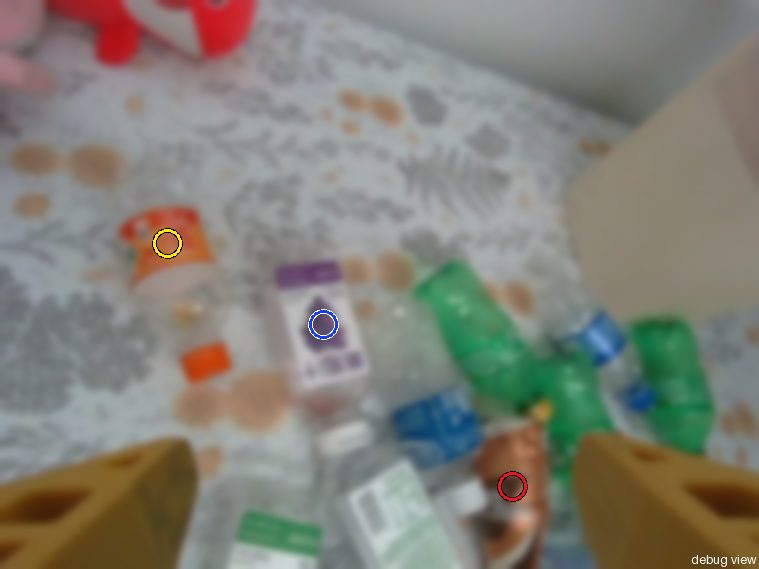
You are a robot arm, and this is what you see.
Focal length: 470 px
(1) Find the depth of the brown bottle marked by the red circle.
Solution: 35.1 centimeters
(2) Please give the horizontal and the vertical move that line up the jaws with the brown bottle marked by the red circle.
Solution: 10.1 centimeters to the right, then 21.7 centimeters down
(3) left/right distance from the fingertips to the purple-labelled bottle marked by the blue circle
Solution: 4.3 centimeters to the left
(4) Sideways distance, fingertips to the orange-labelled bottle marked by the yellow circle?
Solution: 13.9 centimeters to the left
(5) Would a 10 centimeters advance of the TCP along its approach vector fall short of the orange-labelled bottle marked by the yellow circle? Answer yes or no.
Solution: yes
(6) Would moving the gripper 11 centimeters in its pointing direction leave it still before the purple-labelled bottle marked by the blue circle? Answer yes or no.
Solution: yes
